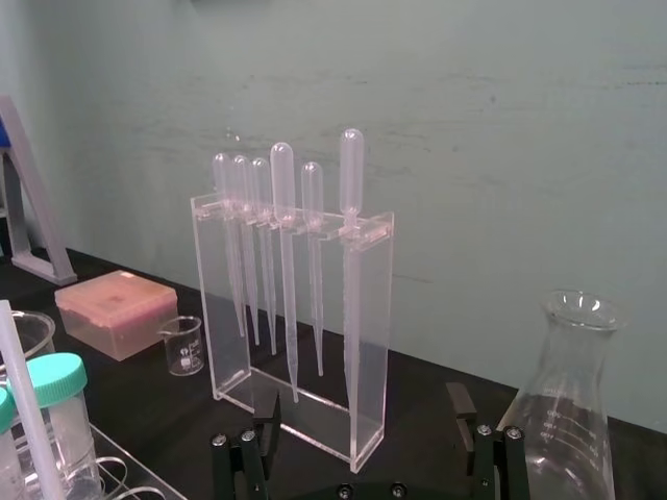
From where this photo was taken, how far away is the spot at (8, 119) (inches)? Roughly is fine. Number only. 22
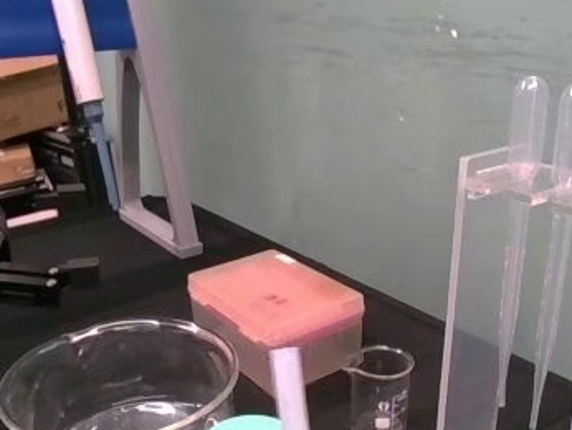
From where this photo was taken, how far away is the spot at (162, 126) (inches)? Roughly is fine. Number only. 26
